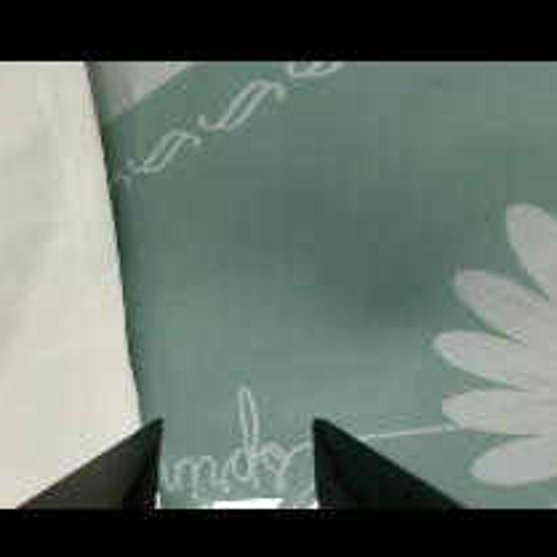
### Let me know whether pixel column 350, row 451 is farther from the camera than 10 centimetres. Yes or no?
yes

### I'd like the distance from the camera to pixel column 342, row 481.
about 16 centimetres

### Under 34 centimetres from the camera, pixel column 369, row 411? Yes or no?
yes

### Tell me which of pixel column 217, row 465 and pixel column 414, row 89 is more distant from the lens.
pixel column 217, row 465

### Say whether pixel column 51, row 491 sits closer to the lens than pixel column 41, row 465 does. Yes or no?
yes

